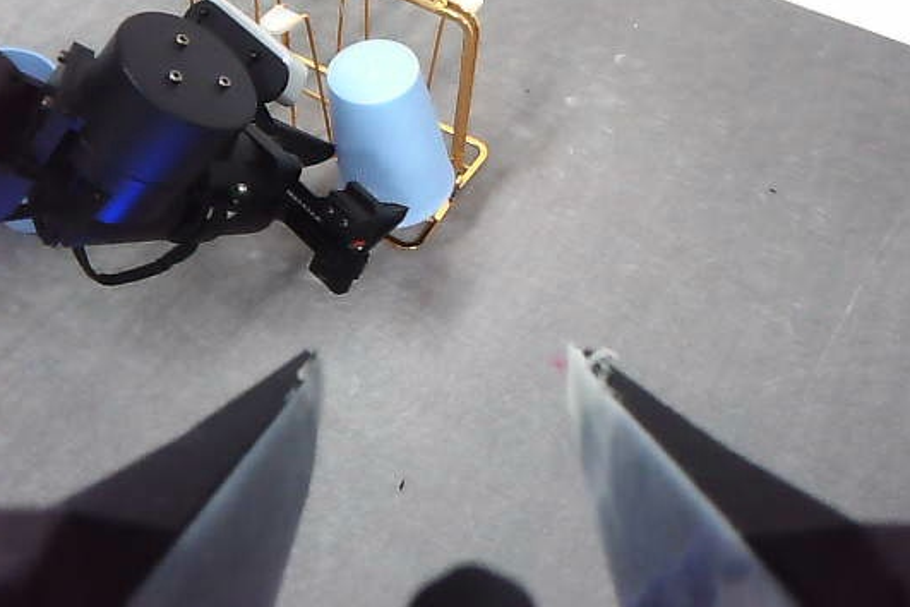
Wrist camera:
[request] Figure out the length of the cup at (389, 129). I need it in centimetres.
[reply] Roughly 12.8 cm.
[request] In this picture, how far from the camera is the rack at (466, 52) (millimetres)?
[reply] The rack at (466, 52) sits about 487 mm away.
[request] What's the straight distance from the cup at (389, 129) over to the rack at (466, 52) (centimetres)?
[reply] Roughly 7.4 cm in a straight line.
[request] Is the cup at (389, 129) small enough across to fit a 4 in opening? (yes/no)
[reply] yes
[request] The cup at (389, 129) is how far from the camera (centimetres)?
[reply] Roughly 46.1 cm.
